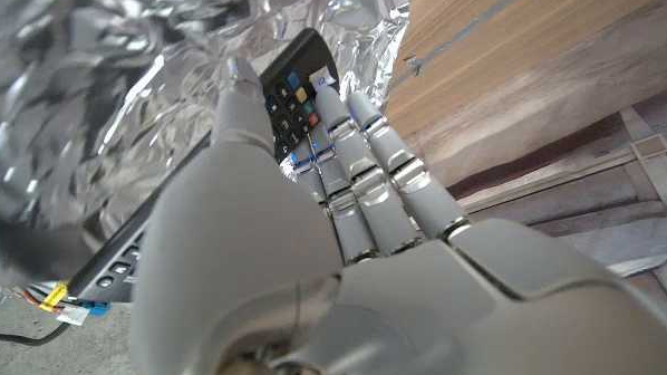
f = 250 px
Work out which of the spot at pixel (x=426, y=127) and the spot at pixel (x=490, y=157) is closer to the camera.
spot at pixel (x=490, y=157)

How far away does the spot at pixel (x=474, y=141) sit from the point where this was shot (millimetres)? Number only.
543

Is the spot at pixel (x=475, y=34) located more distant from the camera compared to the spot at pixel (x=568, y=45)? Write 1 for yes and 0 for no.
0

